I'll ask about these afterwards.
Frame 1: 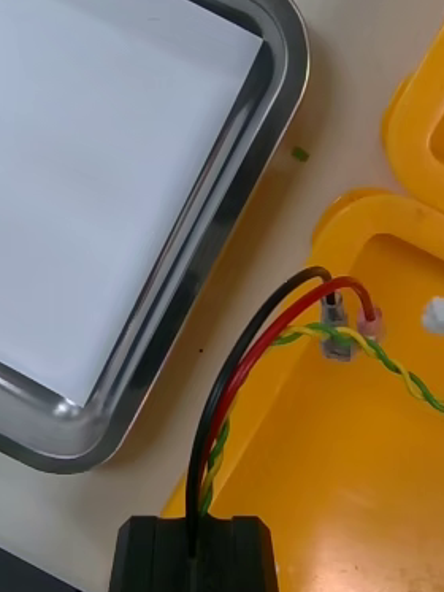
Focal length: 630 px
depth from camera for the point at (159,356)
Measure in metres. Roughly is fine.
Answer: 0.30 m.
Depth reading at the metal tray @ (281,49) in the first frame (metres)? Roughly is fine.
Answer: 0.25 m.
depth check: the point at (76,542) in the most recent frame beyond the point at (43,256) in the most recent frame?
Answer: Yes.
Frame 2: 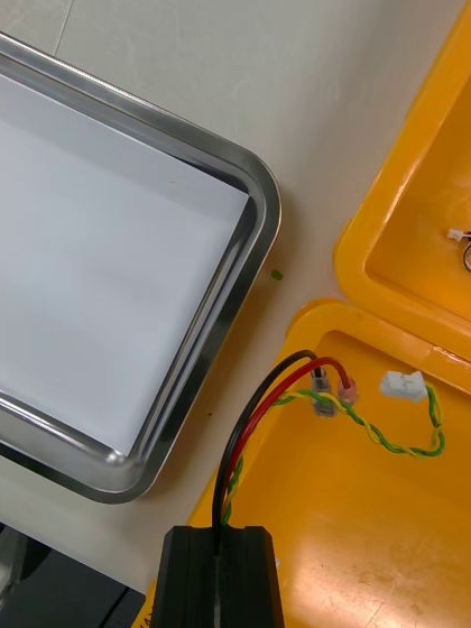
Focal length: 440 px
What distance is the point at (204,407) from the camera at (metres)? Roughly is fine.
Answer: 0.32 m.
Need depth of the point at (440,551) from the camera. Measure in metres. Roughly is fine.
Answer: 0.32 m.
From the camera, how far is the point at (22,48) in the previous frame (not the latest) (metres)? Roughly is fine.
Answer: 0.28 m.
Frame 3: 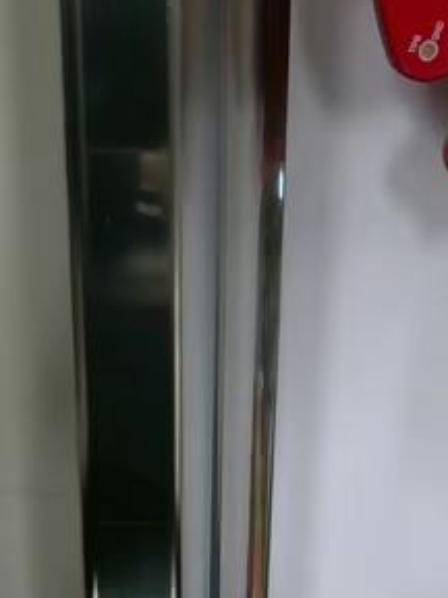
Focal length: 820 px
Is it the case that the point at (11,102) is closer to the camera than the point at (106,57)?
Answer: No.
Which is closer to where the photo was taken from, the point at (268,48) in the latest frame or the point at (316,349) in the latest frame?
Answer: The point at (268,48) in the latest frame.
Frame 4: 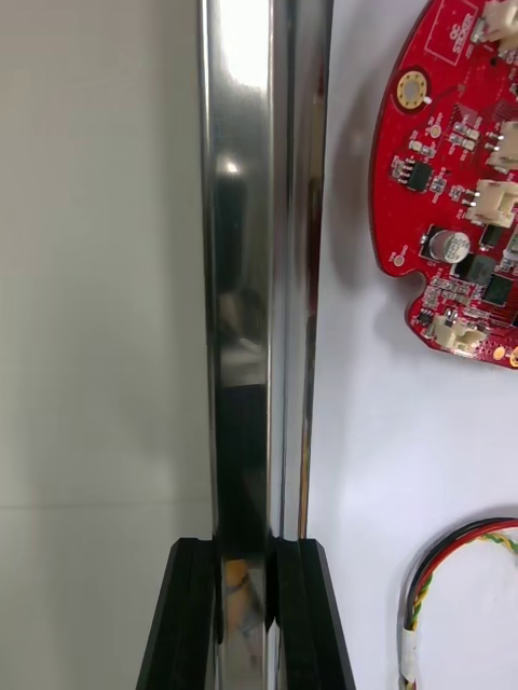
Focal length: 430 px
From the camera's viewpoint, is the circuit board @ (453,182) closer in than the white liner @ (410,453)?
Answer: Yes.
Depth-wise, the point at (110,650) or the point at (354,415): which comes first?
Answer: The point at (354,415).
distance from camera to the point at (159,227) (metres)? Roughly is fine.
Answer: 0.11 m.
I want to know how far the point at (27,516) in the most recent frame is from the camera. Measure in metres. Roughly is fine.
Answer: 0.13 m.
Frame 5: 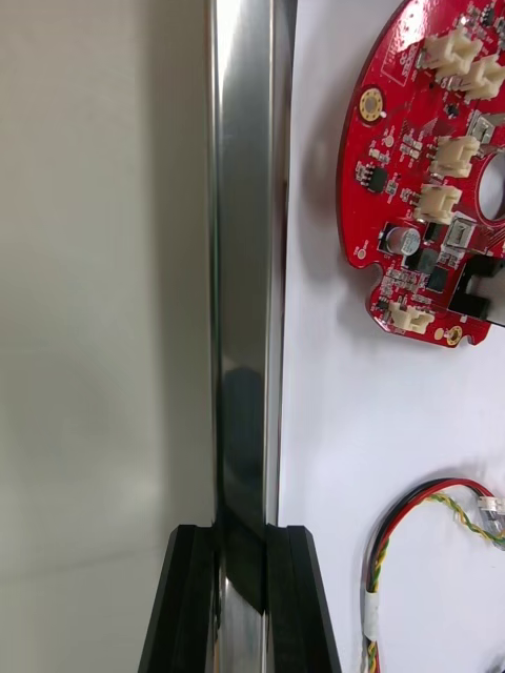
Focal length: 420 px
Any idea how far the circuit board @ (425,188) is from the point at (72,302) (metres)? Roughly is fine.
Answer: 0.10 m.
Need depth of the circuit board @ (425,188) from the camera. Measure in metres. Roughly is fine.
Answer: 0.11 m.
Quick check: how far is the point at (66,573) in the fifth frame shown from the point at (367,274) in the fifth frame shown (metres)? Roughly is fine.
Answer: 0.12 m.
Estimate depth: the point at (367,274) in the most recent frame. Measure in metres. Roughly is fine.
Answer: 0.12 m.
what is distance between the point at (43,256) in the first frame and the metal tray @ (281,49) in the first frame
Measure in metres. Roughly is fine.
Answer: 0.16 m.
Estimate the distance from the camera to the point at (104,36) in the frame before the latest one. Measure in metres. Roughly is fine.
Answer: 0.09 m.
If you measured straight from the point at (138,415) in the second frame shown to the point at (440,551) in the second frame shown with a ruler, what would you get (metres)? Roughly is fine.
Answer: 0.24 m.
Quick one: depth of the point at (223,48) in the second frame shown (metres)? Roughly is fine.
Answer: 0.28 m.
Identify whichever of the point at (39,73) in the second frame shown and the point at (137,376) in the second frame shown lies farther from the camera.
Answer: The point at (137,376) in the second frame shown.
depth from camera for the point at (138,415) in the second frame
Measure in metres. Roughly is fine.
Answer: 0.32 m.
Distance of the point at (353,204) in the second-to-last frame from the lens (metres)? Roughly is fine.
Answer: 0.11 m.
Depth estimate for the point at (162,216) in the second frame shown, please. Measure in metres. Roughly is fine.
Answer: 0.29 m.
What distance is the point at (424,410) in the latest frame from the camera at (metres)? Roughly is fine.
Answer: 0.14 m.
